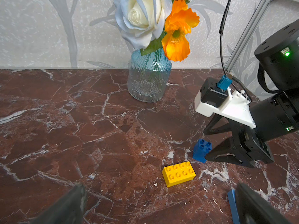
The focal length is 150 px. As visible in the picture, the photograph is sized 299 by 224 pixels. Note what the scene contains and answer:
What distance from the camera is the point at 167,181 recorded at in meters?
0.30

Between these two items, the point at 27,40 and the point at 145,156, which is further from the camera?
the point at 27,40

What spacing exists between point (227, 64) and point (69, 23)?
31.61 inches

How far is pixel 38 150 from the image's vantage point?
0.31 metres

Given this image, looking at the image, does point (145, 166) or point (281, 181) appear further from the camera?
point (281, 181)

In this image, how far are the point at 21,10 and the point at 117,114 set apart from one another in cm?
35.6

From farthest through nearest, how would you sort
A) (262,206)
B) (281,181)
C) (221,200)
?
1. (281,181)
2. (221,200)
3. (262,206)

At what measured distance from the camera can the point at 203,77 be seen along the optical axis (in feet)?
2.23

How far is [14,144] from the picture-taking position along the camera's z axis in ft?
1.01

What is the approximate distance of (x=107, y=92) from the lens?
466 millimetres

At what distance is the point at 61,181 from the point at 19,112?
7.64 inches

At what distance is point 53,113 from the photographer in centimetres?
37.4

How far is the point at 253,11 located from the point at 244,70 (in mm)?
272

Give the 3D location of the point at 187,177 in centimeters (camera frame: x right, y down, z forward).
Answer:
(8.1, 12.7, 30.9)

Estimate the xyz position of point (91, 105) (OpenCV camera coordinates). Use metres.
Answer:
(-0.155, -0.017, 0.416)

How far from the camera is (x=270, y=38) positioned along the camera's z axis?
0.19 metres

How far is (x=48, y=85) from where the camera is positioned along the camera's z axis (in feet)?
1.42

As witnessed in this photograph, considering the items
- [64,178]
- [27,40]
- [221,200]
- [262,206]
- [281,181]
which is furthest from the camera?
[27,40]

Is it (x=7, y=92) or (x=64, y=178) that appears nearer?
(x=64, y=178)

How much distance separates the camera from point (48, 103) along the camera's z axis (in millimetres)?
392

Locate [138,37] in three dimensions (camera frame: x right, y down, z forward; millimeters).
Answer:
(-14, -99, 208)

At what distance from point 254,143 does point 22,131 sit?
42.7cm

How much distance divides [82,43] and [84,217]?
1.547ft
